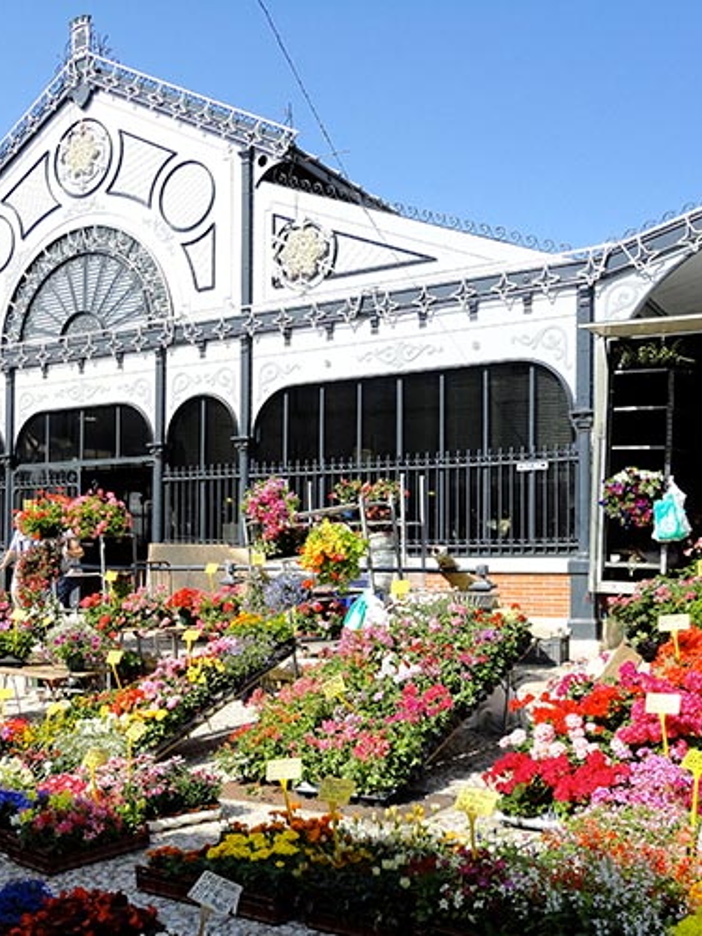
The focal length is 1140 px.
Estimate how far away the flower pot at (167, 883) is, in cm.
611.1
